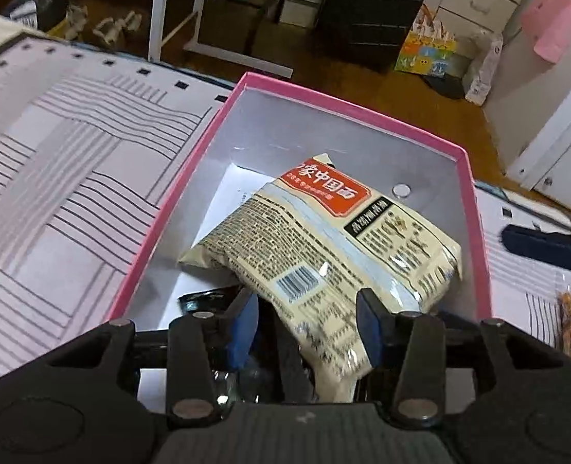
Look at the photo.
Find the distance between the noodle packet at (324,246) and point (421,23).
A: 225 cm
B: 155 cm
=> B
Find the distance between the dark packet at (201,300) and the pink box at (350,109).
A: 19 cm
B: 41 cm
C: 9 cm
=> A
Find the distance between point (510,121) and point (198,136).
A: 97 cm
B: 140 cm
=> B
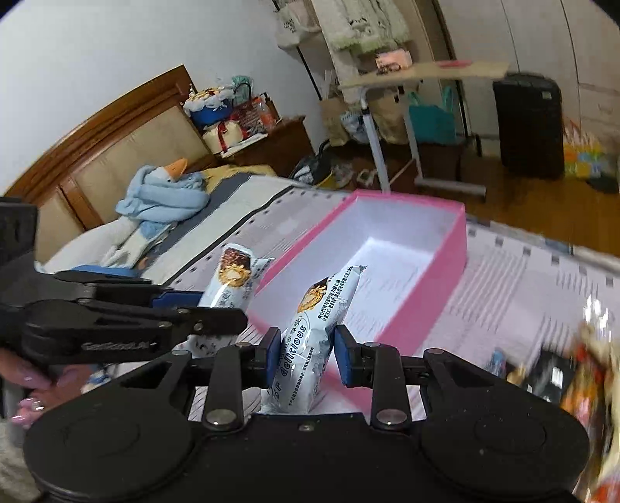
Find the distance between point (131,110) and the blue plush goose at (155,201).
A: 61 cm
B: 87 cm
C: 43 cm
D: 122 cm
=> A
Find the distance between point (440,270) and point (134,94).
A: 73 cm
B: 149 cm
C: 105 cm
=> B
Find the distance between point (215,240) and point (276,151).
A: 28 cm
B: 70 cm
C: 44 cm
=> B
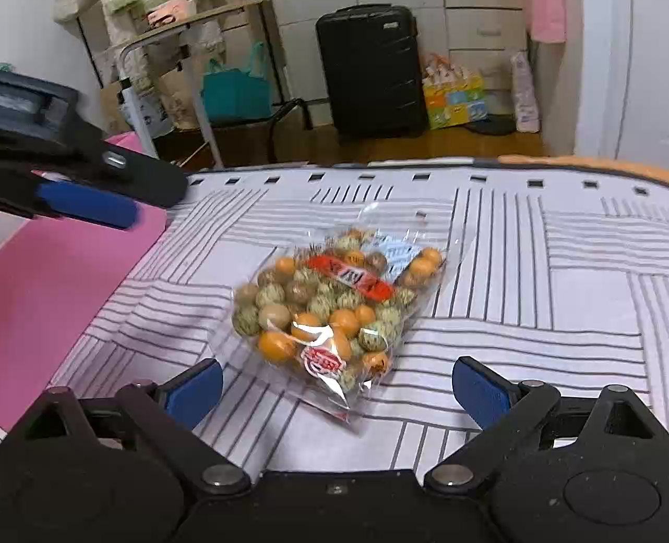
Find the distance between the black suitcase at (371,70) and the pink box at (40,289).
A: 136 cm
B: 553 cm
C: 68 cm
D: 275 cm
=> A
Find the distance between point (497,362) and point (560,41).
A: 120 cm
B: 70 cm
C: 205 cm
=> A
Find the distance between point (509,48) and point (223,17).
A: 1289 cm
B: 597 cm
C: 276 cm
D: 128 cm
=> D
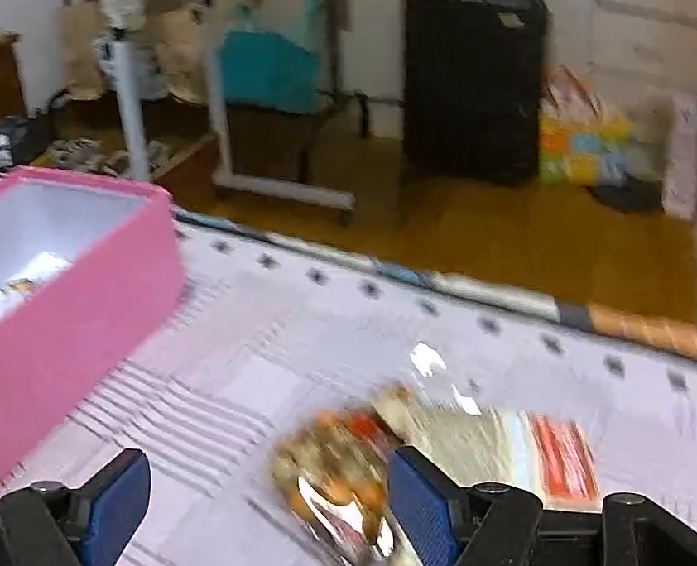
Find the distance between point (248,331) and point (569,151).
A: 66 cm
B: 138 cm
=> B
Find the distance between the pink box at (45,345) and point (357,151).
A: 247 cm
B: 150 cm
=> B
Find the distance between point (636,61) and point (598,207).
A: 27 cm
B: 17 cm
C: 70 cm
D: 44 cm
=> D
